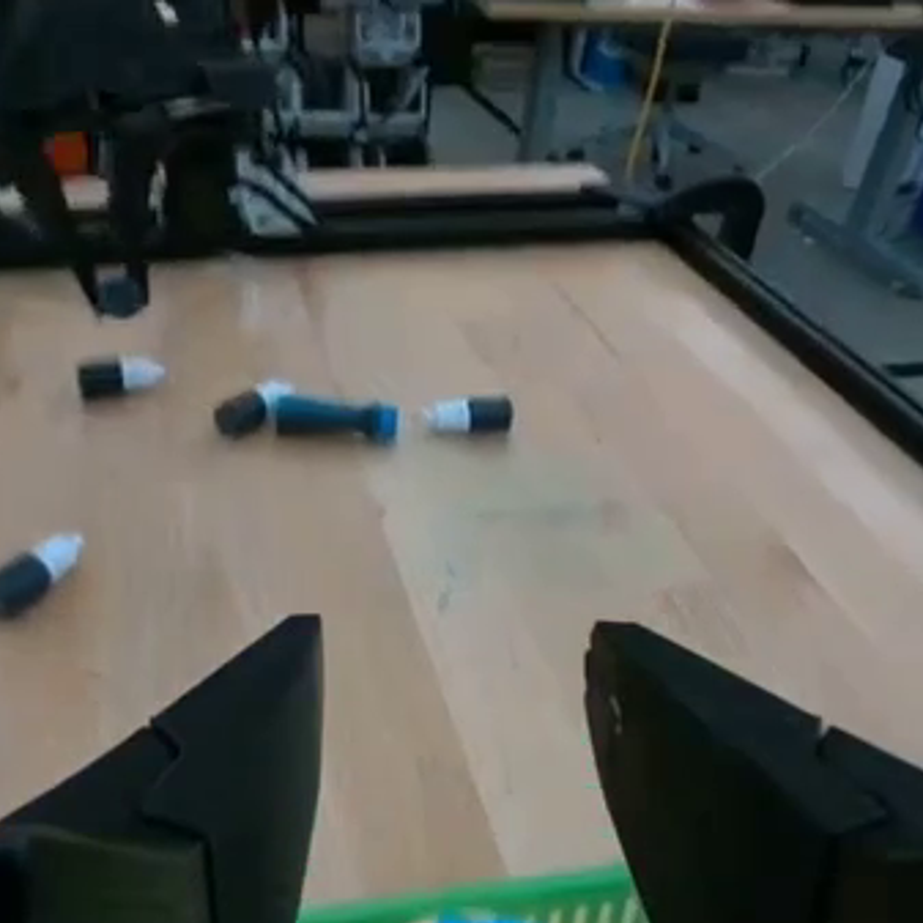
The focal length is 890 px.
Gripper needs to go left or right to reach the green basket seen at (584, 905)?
The green basket seen at (584, 905) is positioned to the gripper's right.
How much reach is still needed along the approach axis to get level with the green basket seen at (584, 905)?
For the fingertips to be even with the green basket seen at (584, 905), the arm must advance 7.9 cm.
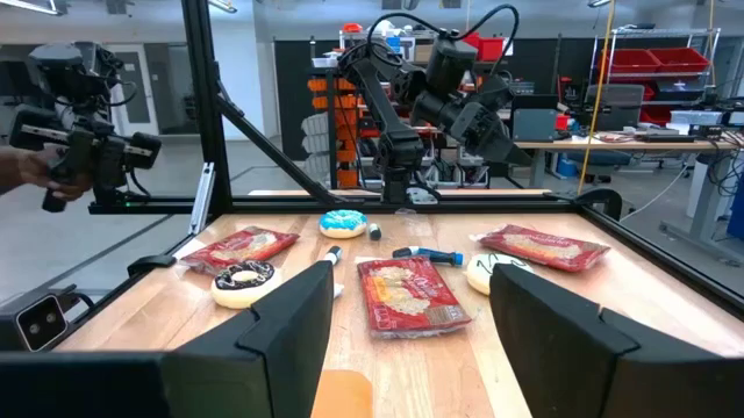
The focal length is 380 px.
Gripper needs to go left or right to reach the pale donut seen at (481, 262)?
The pale donut seen at (481, 262) is positioned to the gripper's right.
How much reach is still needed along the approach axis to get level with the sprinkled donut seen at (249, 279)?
For the fingertips to be even with the sprinkled donut seen at (249, 279), the arm must advance 29.7 cm.
